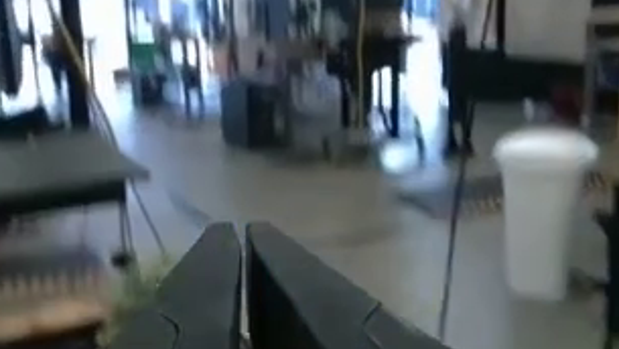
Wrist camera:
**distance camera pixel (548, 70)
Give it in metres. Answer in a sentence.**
The z-distance from the camera to pixel (548, 70) is 6.16 m.

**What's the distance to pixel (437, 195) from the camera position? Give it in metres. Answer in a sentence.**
The camera is separated from pixel (437, 195) by 4.36 m.

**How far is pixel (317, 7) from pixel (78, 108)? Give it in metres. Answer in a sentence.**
The segment joining pixel (317, 7) and pixel (78, 108) has a length of 4.14 m.

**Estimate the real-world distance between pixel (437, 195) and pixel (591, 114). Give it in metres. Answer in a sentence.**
Measured point to point, pixel (437, 195) and pixel (591, 114) are 2.35 m apart.

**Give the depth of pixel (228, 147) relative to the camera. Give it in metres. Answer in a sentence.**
The distance between the lens and pixel (228, 147) is 5.54 m.

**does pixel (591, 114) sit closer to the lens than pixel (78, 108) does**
Nope

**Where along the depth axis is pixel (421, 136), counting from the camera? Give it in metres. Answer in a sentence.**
Pixel (421, 136) has a depth from the camera of 5.75 m.

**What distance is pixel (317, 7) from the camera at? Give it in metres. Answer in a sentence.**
The distance between the lens and pixel (317, 7) is 5.33 m.

